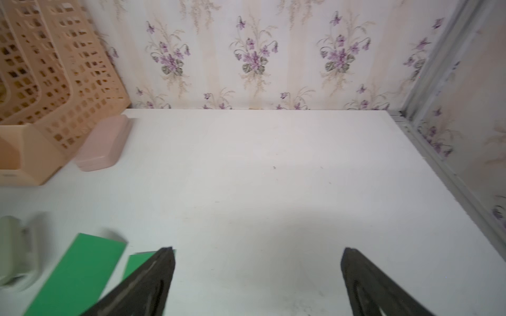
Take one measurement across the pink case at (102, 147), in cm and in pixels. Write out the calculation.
Physical size ≈ 16.0 cm
Edges: (88, 171), (124, 114)
Apparent size = √((124 − 88)² + (171 − 114)²) = 67 px
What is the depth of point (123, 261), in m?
0.253
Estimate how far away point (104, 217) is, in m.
0.300
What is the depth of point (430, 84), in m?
0.454
